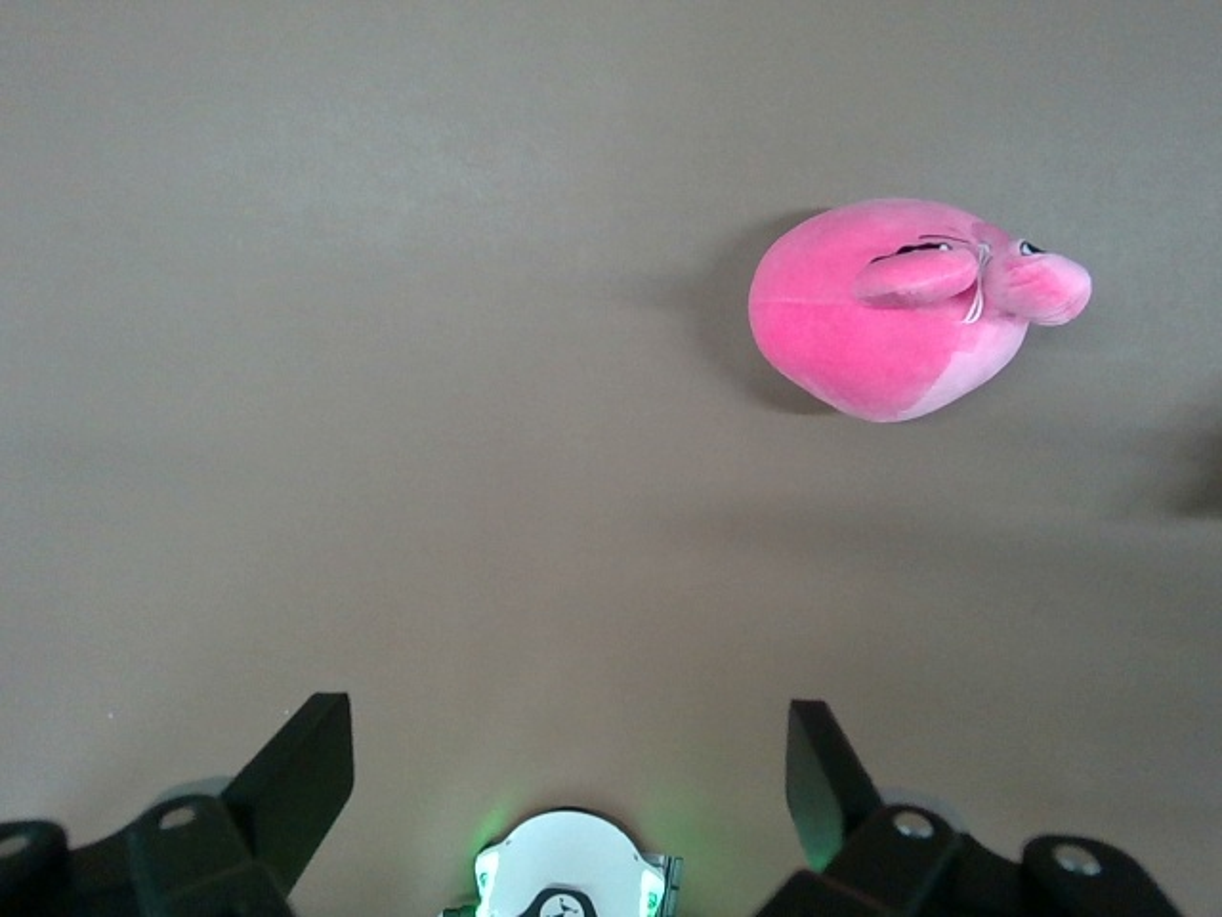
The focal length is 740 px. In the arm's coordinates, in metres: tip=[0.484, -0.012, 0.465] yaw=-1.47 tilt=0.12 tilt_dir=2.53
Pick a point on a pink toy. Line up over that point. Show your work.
Pink toy: at (888, 304)
Going straight down, the gripper lands at: (646, 446)
Offset right in the image ≈ 0.147 m
Offset up in the image ≈ 0.106 m
Image right, in the arm's axes = (cos(yaw), sin(yaw)) = (cos(-1.47), sin(-1.47)) = (0.101, -0.995)
Image up, in the arm's axes = (-sin(yaw), cos(yaw)) = (0.995, 0.101)
Move = offset right * image right + offset up * image up = 0.147 * (0.101, -0.995) + 0.106 * (0.995, 0.101) = (0.120, -0.136) m
Goal = tip + move = (0.484, -0.012) + (0.120, -0.136) = (0.604, -0.148) m
Distance to move = sqrt(0.120^2 + (-0.136)^2) = 0.181 m
Lined up to begin with (within 0.02 m)? 0.181 >= 0.02, so no
